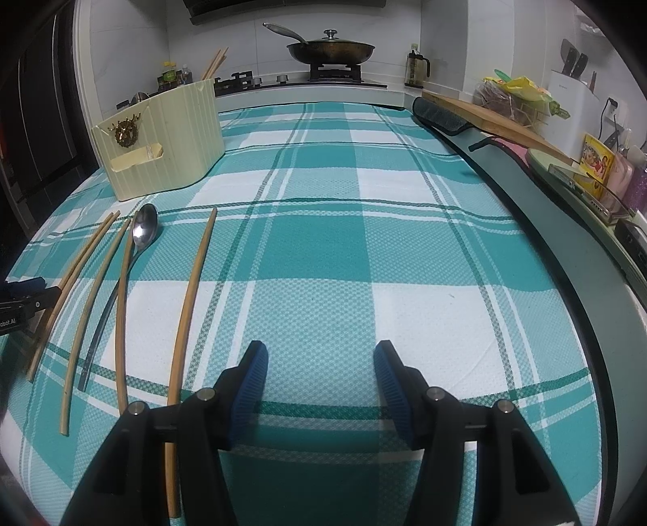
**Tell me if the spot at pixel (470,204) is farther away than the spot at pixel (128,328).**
yes

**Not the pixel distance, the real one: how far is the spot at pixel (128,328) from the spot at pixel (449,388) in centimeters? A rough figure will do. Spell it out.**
twenty centimetres

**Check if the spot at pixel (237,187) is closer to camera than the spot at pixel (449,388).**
no

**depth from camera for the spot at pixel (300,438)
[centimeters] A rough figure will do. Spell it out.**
nine centimetres

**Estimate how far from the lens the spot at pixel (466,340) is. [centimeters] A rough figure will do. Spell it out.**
twelve centimetres

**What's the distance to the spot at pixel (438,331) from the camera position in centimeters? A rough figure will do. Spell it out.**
thirteen centimetres

